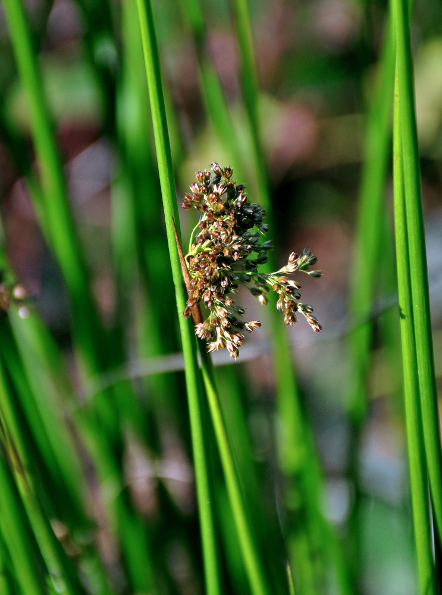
Input: For the clustered florets, is its width over 1.3 cm? Answer yes or no.
Output: Yes.
Input: Give the depth of the clustered florets relative to the camera. No need to be exact.
Output: 14 cm from the camera.
